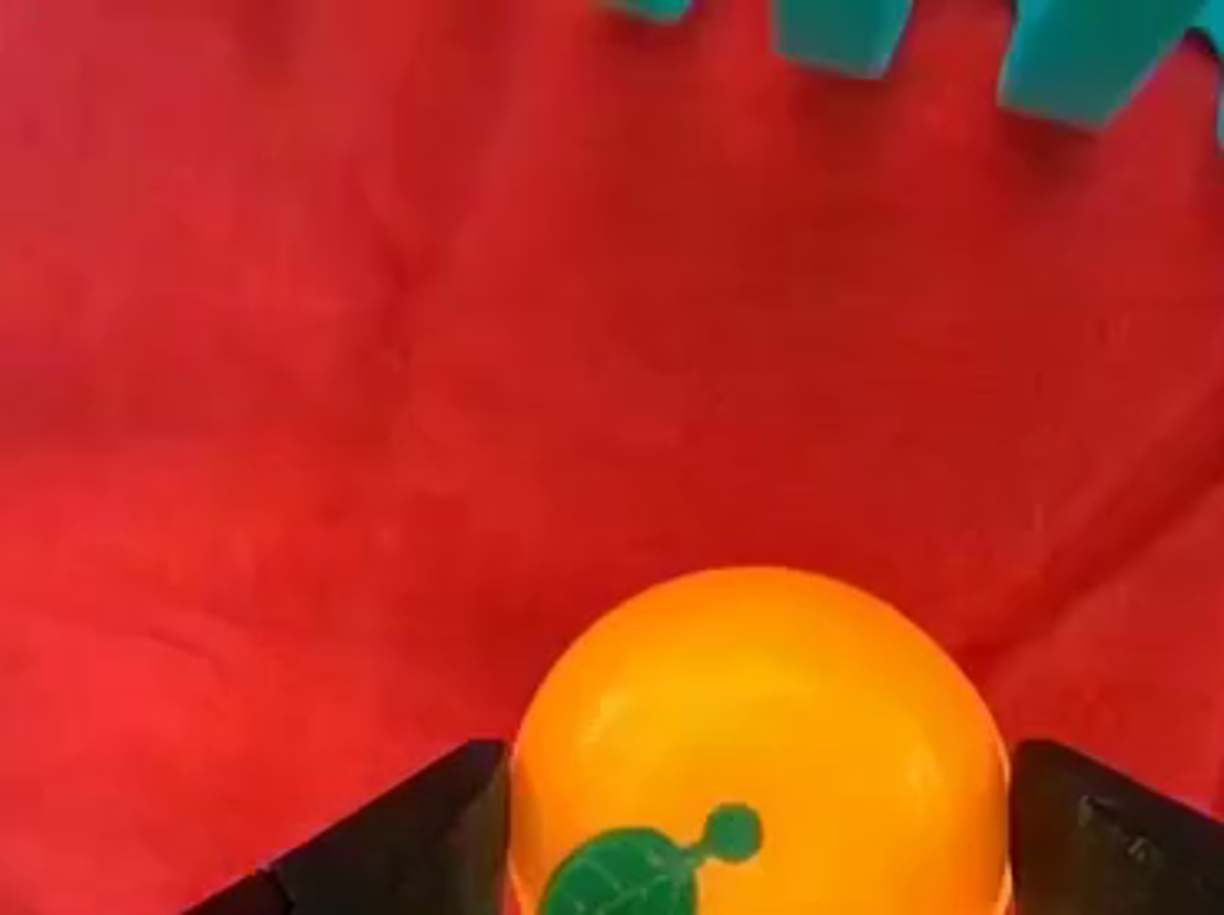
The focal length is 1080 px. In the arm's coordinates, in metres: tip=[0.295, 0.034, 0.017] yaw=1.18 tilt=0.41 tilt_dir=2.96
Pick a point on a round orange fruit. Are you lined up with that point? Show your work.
Round orange fruit: at (754, 760)
Spot straight below the gripper: (736, 796)
Offset right in the picture ≈ 0.002 m
Offset up in the picture ≈ 0.005 m
Picture right, in the arm's axes = (cos(yaw), sin(yaw)) = (cos(1.18), sin(1.18)) = (0.381, 0.925)
Picture up, in the arm's axes = (-sin(yaw), cos(yaw)) = (-0.925, 0.381)
Move = offset right × picture right + offset up × picture up = 0.002 × (0.381, 0.925) + 0.005 × (-0.925, 0.381) = (-0.004, 0.004) m
Target = tip + move = (0.295, 0.034) + (-0.004, 0.004) = (0.291, 0.038) m
Distance to move = √((-0.004)² + 0.004²) = 0.006 m
Lined up (within 0.02 m)? 0.006 < 0.02, so yes
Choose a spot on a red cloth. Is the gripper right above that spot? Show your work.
Red cloth: at (247, 336)
Spot straight below the gripper: (736, 796)
Offset right in the picture ≈ -0.064 m
Offset up in the picture ≈ 0.057 m
Picture right, in the arm's axes = (cos(yaw), sin(yaw)) = (cos(1.18), sin(1.18)) = (0.381, 0.925)
Picture up, in the arm's axes = (-sin(yaw), cos(yaw)) = (-0.925, 0.381)
Move = offset right × picture right + offset up × picture up = -0.064 × (0.381, 0.925) + 0.057 × (-0.925, 0.381) = (-0.077, -0.037) m
Target = tip + move = (0.295, 0.034) + (-0.077, -0.037) = (0.218, -0.003) m
Distance to move = √((-0.077)² + (-0.037)²) = 0.085 m
Lined up (within 0.02 m)? 0.085 ≥ 0.02, so no
